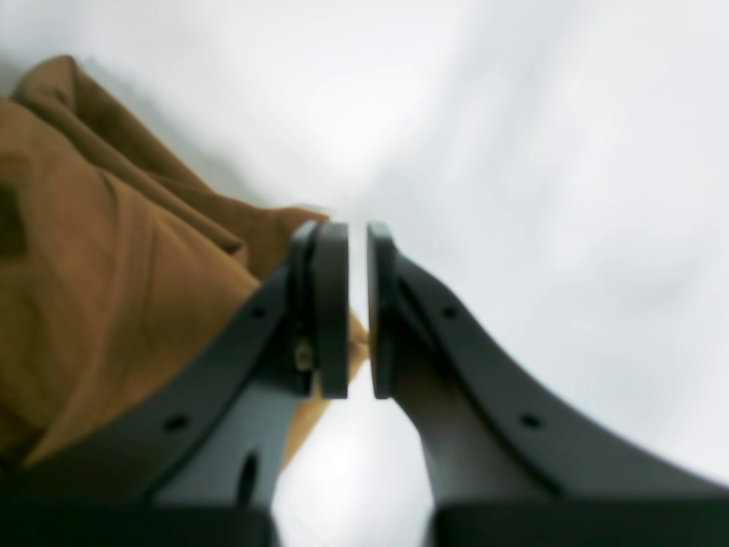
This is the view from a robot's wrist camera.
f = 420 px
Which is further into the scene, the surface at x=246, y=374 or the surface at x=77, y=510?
The surface at x=246, y=374.
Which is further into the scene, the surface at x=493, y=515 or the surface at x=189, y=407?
The surface at x=189, y=407.
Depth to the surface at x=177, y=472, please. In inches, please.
2.0 inches.
